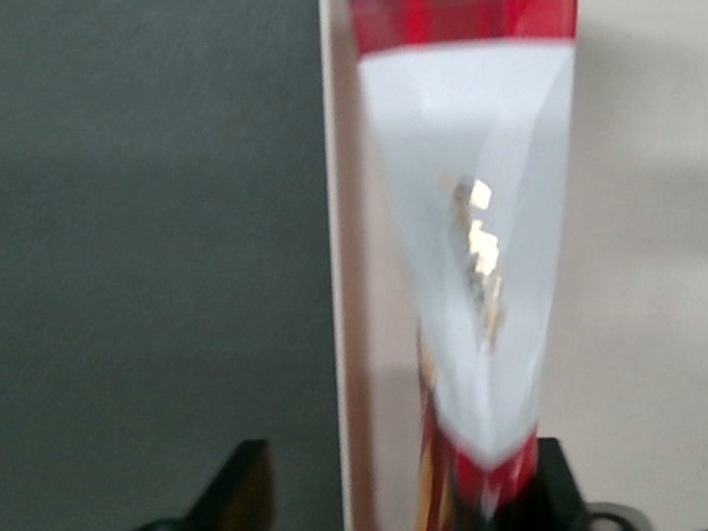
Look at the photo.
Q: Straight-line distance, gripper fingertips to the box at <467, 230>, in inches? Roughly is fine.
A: About 3 in straight-line.
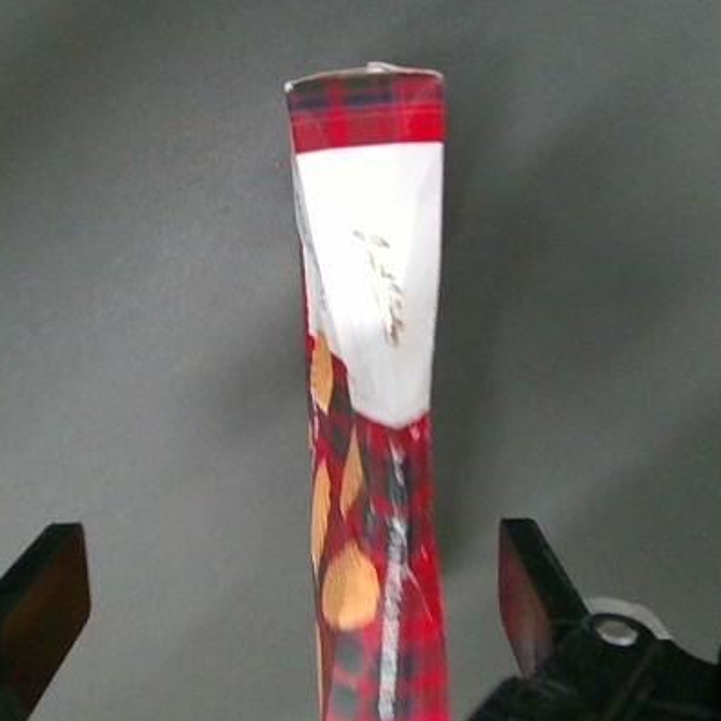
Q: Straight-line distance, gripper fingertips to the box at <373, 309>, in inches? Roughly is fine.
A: About 2 in straight-line.
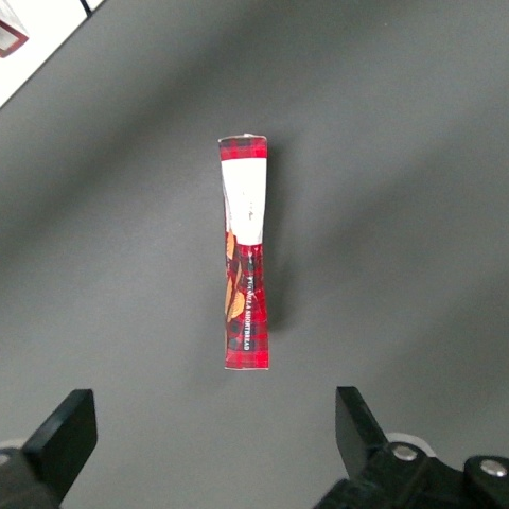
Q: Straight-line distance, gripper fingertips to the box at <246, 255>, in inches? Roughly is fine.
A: About 8 in straight-line.
